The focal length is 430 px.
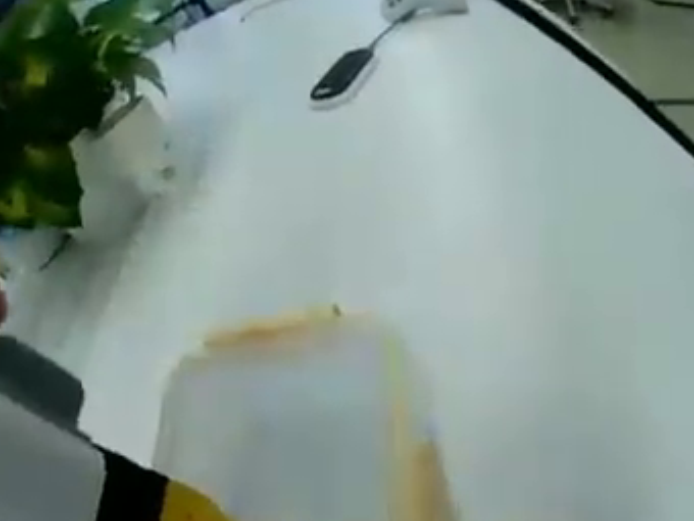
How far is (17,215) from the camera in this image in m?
0.31

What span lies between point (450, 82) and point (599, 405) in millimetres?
333

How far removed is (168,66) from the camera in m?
1.02

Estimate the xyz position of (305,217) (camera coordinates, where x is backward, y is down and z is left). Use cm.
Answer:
(-32.9, -3.3, 3.2)

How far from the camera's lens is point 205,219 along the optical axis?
0.39 m

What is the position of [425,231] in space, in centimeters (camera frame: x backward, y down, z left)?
(-27.4, -1.9, -5.0)

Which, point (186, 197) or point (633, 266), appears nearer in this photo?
point (633, 266)

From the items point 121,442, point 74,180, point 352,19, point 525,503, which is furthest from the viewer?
point 352,19

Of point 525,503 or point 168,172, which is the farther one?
point 168,172

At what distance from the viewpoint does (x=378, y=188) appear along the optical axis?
31.9 cm

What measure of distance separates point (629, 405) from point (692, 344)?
52 mm

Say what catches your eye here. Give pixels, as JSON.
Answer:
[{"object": "box", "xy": [303, 448]}]

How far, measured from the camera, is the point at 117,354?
1.044ft

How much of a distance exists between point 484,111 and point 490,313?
0.671 feet

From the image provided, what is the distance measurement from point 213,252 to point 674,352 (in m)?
0.33

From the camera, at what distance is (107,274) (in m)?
0.41

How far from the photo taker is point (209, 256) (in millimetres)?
347

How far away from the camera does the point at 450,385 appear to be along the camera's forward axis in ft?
0.66
